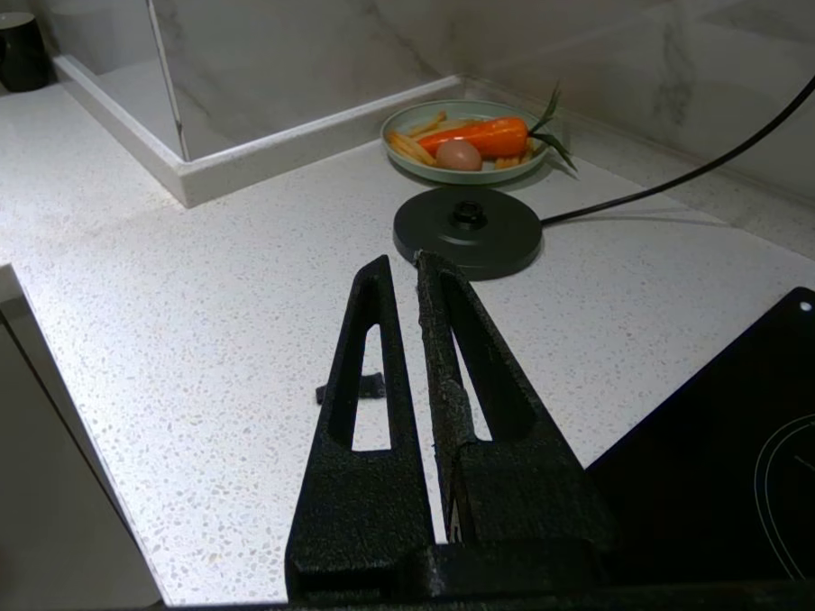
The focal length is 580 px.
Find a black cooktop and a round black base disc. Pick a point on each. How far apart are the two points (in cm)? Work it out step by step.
Black cooktop: pixel (772, 478), depth ≈ 34.8 cm
Round black base disc: pixel (471, 224), depth ≈ 53.8 cm
Offset in the image plane ≈ 22.8 cm
Depth offset = 53.8 - 34.8 = 19.0 cm
Straight-line distance = √(offset in the image plane² + depth offset²) = √(22.8² + 19.0²) = 29.7 cm
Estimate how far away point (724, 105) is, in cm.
52.2
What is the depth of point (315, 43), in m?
0.622
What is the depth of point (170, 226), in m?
0.587
